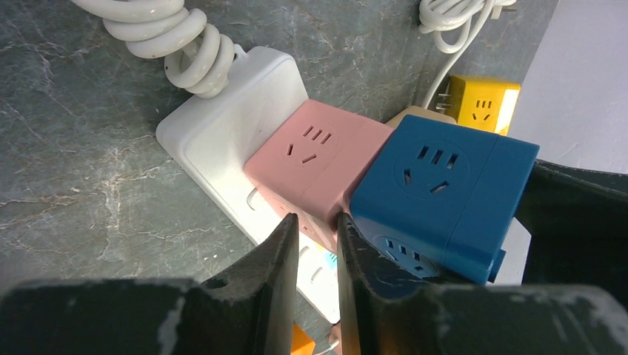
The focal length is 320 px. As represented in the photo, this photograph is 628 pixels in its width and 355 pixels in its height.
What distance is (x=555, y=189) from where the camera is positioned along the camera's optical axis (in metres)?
0.150

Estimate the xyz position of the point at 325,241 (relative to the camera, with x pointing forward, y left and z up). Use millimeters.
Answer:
(169, -3, -33)

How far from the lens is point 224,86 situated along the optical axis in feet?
0.503

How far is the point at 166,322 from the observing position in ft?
0.105

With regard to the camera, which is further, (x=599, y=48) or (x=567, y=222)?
(x=599, y=48)

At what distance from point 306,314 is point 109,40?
32.8 cm

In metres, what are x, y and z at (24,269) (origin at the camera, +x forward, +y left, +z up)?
(0.142, 0.132, -0.041)

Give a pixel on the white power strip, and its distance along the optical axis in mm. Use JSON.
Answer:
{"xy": [222, 140], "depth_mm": 155}

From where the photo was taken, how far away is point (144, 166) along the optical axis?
0.534ft

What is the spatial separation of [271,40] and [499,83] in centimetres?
27.1

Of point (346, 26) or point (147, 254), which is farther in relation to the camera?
point (346, 26)

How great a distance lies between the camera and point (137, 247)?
17.8cm

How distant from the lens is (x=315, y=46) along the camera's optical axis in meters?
0.214

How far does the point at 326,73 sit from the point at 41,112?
0.165m

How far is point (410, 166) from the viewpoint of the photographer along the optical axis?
0.140 meters

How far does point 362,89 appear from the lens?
0.891 ft

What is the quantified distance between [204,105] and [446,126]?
113 mm

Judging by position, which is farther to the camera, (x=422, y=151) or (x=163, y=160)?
(x=163, y=160)
